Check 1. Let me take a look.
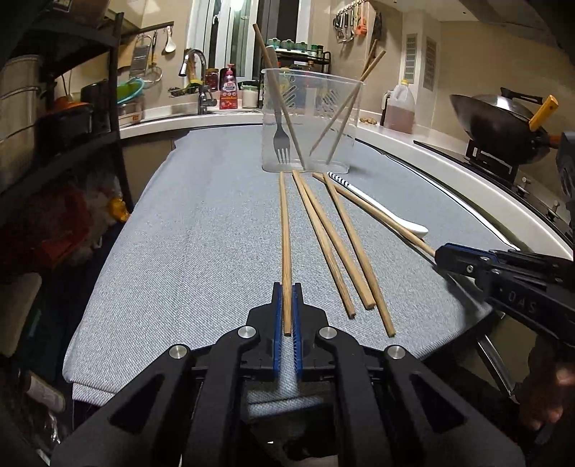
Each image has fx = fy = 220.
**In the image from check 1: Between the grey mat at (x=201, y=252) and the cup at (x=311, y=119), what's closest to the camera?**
the grey mat

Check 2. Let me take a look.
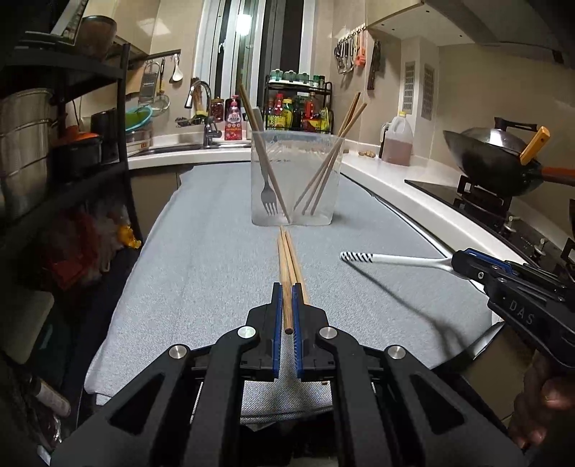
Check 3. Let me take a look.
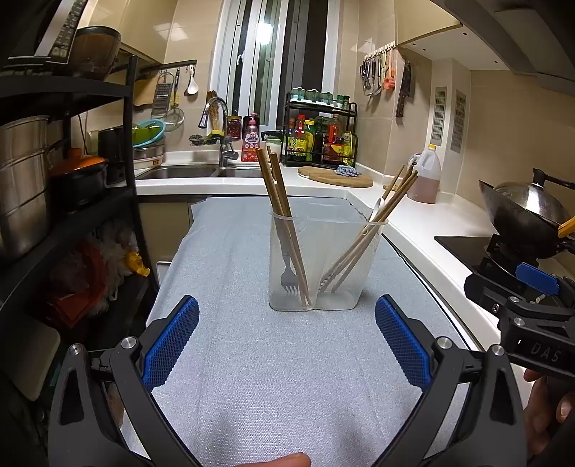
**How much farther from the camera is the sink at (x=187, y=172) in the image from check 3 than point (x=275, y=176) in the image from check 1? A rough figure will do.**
695 mm

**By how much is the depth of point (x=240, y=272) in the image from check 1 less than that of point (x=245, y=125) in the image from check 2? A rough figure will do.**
1059 mm

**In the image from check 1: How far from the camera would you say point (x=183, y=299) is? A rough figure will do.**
119 mm

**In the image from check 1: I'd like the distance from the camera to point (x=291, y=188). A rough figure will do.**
273 mm

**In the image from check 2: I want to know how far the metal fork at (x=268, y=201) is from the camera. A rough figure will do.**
355 mm

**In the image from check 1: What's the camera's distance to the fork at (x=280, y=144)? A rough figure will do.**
303 mm

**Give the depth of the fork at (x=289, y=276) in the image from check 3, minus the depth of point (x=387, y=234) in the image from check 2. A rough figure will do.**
-69 mm

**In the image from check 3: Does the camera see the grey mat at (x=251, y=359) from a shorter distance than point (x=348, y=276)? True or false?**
true

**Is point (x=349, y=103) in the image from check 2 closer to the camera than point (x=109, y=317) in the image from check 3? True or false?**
false

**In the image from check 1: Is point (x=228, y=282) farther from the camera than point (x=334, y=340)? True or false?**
true

